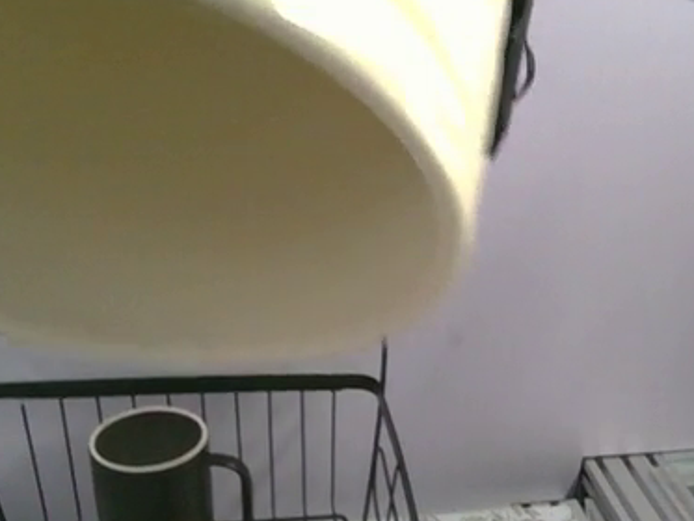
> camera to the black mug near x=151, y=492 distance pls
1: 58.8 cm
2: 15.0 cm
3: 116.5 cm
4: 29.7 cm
1
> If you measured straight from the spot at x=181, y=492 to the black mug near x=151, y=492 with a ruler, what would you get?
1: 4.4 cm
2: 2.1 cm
2
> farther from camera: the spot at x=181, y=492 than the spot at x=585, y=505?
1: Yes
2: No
2
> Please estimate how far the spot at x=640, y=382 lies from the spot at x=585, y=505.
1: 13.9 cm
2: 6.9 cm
1
